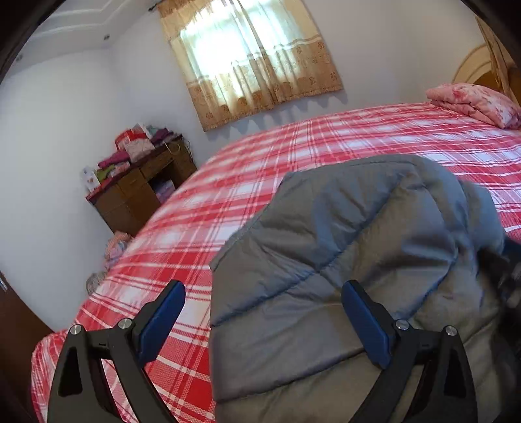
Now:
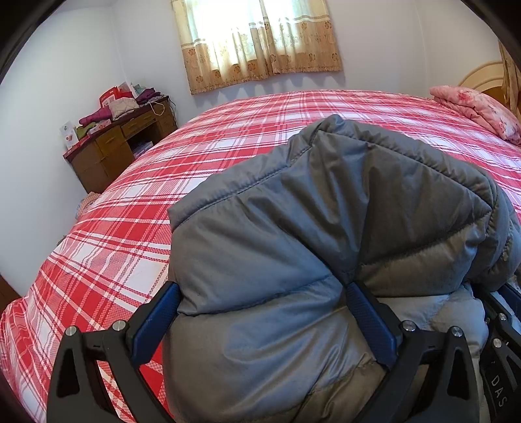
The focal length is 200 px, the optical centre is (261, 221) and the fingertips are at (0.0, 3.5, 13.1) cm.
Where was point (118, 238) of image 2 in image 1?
[163, 282]
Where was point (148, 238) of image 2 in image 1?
[191, 281]
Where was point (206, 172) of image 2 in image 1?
[232, 220]
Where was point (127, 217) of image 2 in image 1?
[168, 263]
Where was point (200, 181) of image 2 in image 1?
[230, 230]
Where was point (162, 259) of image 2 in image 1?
[206, 298]
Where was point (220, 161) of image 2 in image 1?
[243, 208]
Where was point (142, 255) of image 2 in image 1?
[188, 296]
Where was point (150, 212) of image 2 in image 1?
[190, 258]
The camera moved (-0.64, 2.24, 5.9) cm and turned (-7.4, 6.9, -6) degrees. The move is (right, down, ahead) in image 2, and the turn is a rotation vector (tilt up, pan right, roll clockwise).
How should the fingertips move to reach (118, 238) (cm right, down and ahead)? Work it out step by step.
Same point in image 1: (163, 282)
Lens distortion: too large to triangulate
Depth by eye: about 24.5 cm
Right of the camera: about -21.5 cm
Down from the camera: about 2.6 cm
From the fingertips = (right, down, depth) - fingertips = (-21.5, 2.6, 24.5) - (0.0, 3.5, 13.1) = (-21.5, -0.9, 11.4) cm
Would the fingertips close on that exact spot? no
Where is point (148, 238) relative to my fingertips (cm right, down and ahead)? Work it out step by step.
Same point in image 1: (191, 281)
Lens distortion: too large to triangulate
Depth by eye: about 22.9 cm
Right of the camera: about -14.5 cm
Down from the camera: about 2.2 cm
From the fingertips = (right, down, depth) - fingertips = (-14.5, 2.2, 22.9) - (0.0, 3.5, 13.1) = (-14.5, -1.3, 9.8) cm
Would the fingertips close on that exact spot? no
